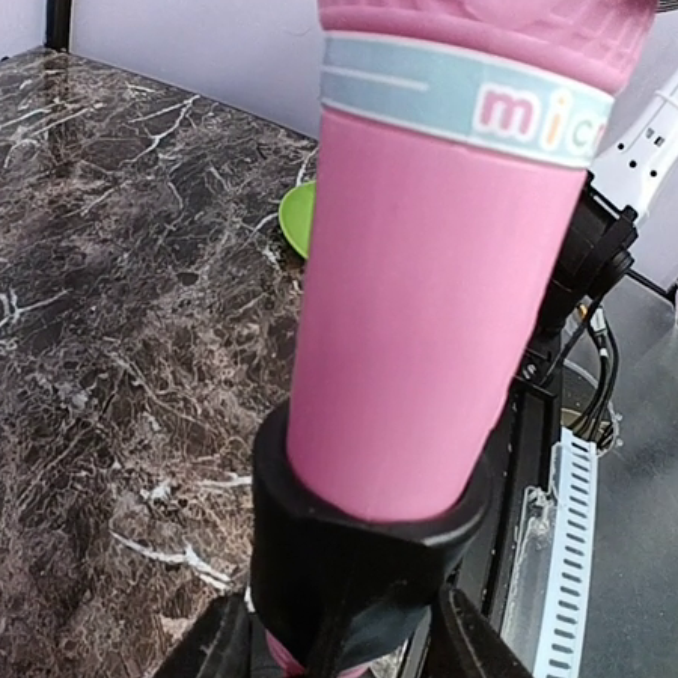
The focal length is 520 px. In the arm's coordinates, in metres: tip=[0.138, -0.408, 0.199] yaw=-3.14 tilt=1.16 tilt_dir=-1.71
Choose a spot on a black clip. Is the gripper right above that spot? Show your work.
Black clip: at (363, 529)
Going straight down, the gripper lands at: (339, 616)
Error right in the image ≈ -0.007 m, after correcting for the viewing angle (in raw pixels, the point is right of the landing spot)
Error up in the image ≈ 0.007 m
Image right, in the arm's axes = (cos(yaw), sin(yaw)) = (cos(-3.14), sin(-3.14)) = (-1.000, -0.002)
Image up, in the arm's axes = (-sin(yaw), cos(yaw)) = (0.002, -1.000)
Move = error right · image right + error up · image up = -0.007 · (-1.000, -0.002) + 0.007 · (0.002, -1.000) = (0.007, -0.007) m
Goal = tip + move = (0.138, -0.408) + (0.007, -0.007) = (0.145, -0.415) m
Distance to move = √(0.007² + (-0.007)²) = 0.010 m
Lined up (within 0.02 m)? 0.010 < 0.02, so yes
